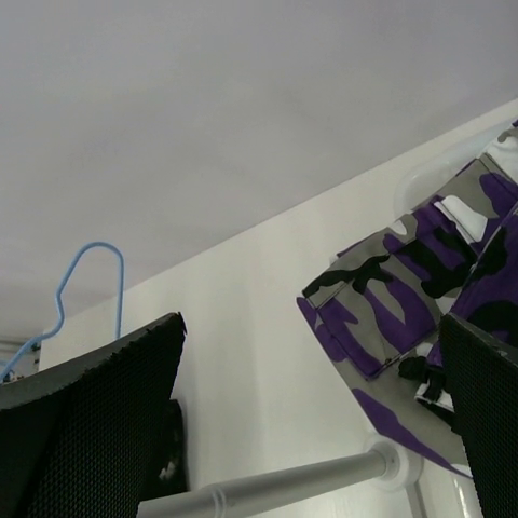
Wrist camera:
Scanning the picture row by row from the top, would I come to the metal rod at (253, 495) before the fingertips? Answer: No.
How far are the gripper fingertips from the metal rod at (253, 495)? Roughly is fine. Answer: 17cm.
